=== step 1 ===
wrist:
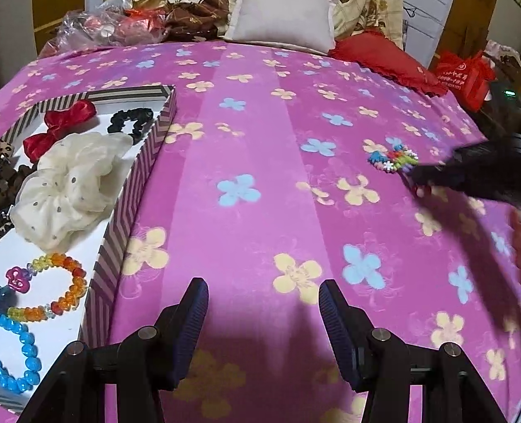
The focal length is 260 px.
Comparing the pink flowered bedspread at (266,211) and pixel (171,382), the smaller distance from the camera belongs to pixel (171,382).
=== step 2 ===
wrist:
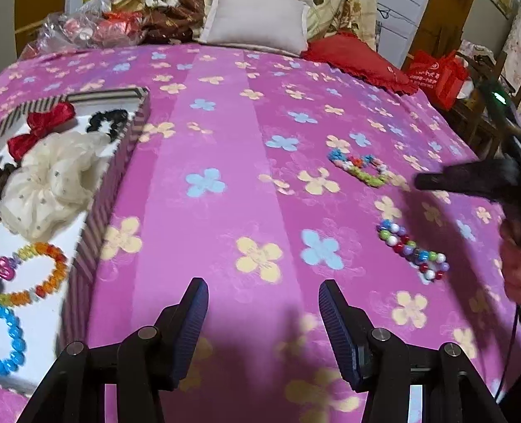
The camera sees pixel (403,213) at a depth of 0.265 m.
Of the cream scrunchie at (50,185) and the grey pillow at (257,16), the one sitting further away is the grey pillow.
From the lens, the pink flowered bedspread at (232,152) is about 0.270 m away.
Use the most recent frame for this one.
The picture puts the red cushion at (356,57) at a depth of 0.710 m.
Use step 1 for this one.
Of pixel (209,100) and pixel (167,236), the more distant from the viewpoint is pixel (209,100).
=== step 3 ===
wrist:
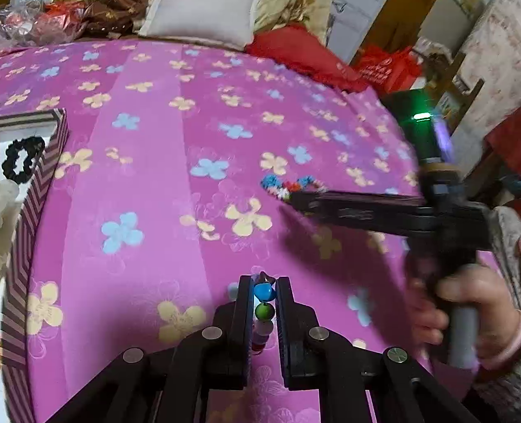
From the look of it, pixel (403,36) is 1.056 m from the camera.
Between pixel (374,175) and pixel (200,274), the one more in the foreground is pixel (200,274).
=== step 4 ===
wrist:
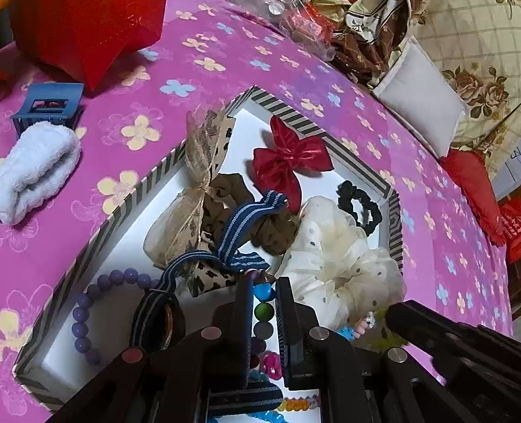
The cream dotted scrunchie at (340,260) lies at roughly 0.195 m from the camera.
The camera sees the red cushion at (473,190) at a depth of 0.681 m.
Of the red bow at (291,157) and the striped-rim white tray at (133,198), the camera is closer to the striped-rim white tray.
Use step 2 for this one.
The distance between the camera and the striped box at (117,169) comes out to 0.192 m.
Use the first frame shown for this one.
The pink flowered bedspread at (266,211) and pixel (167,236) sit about 0.080 m from each other.
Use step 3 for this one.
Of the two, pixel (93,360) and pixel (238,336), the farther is pixel (93,360).
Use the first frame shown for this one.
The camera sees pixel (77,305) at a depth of 0.126 m.
